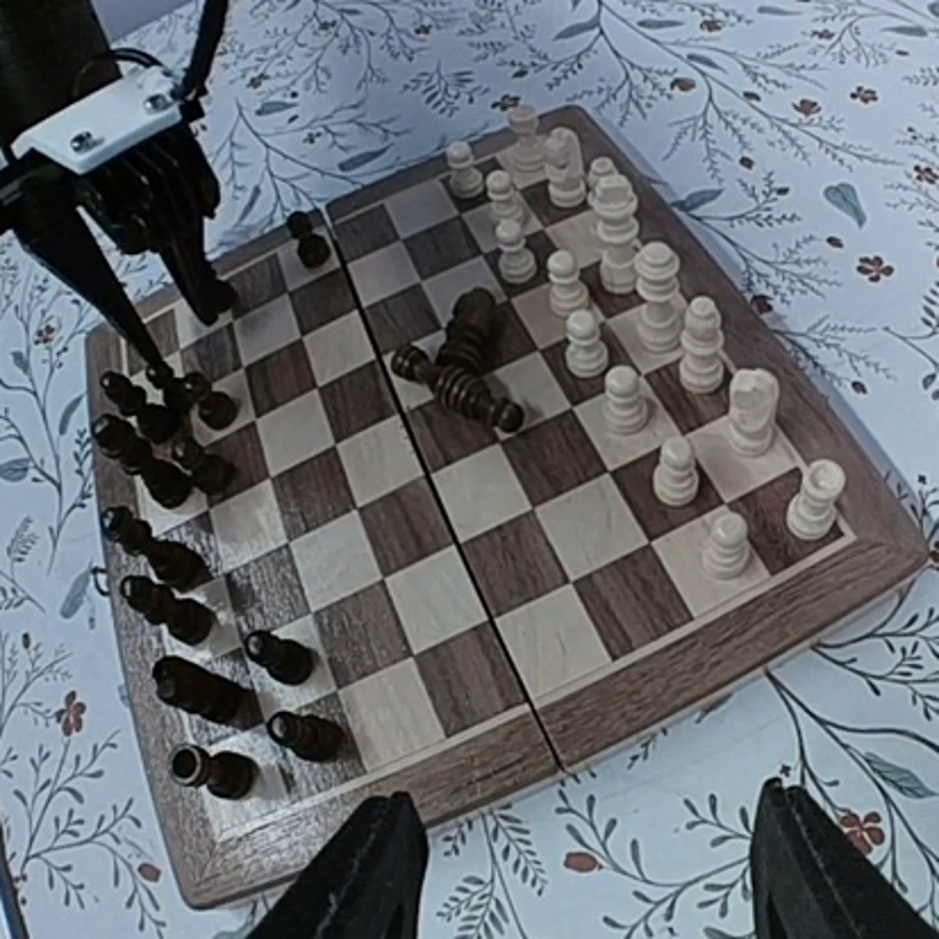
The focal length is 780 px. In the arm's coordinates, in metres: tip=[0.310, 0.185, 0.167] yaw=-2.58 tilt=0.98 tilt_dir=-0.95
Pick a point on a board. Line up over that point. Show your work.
Board: pixel (494, 594)
Where the gripper would land: (631, 840)
Offset right in the image: about -0.042 m
Offset up in the image: about 0.082 m
Image right, in the arm's axes = (cos(yaw), sin(yaw)) = (cos(-2.58), sin(-2.58)) = (-0.846, -0.533)
Image up, in the arm's axes = (-sin(yaw), cos(yaw)) = (0.533, -0.846)
Move = offset right * image right + offset up * image up = -0.042 * (-0.846, -0.533) + 0.082 * (0.533, -0.846) = (0.079, -0.047) m
Goal = tip + move = (0.310, 0.185) + (0.079, -0.047) = (0.389, 0.138) m
Distance to move = sqrt(0.079^2 + (-0.047)^2) = 0.092 m
Already lined up (within 0.02 m)? 0.092 >= 0.02, so no
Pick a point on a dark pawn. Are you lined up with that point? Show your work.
Dark pawn: pixel (287, 662)
Where the gripper would land: (631, 840)
Offset right in the image: about -0.110 m
Offset up in the image: about 0.055 m
Image right, in the arm's axes = (cos(yaw), sin(yaw)) = (cos(-2.58), sin(-2.58)) = (-0.846, -0.533)
Image up, in the arm's axes = (-sin(yaw), cos(yaw)) = (0.533, -0.846)
Move = offset right * image right + offset up * image up = -0.110 * (-0.846, -0.533) + 0.055 * (0.533, -0.846) = (0.122, 0.012) m
Goal = tip + move = (0.310, 0.185) + (0.122, 0.012) = (0.432, 0.197) m
Distance to move = sqrt(0.122^2 + 0.012^2) = 0.123 m
Lined up (within 0.02 m)? 0.123 >= 0.02, so no
